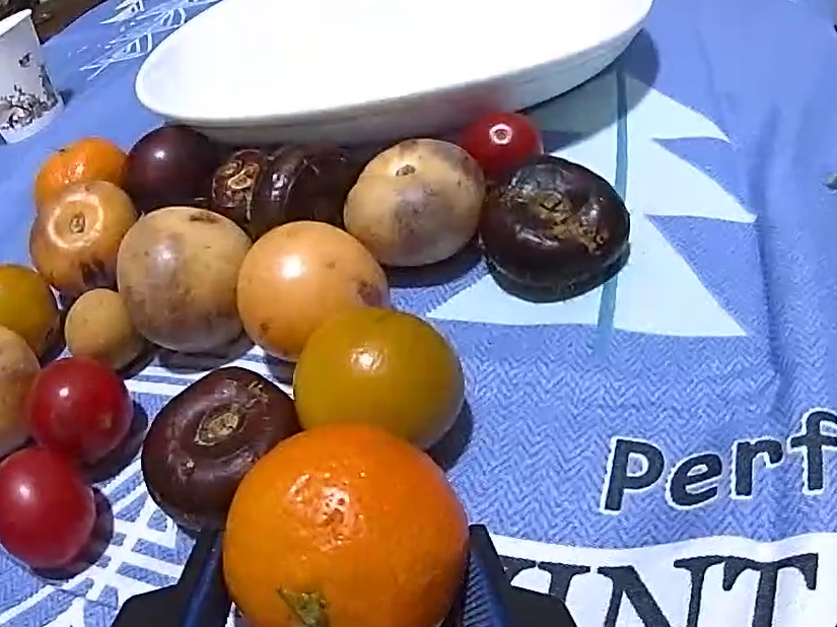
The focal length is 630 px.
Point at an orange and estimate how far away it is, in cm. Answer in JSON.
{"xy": [345, 532], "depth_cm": 9.9}
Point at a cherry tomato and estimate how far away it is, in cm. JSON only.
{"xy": [41, 504], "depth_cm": 14.0}
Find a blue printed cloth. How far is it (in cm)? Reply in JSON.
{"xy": [728, 449], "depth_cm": 12.4}
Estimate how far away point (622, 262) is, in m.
0.169
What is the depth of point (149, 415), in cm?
18.1
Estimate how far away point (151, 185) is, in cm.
22.4
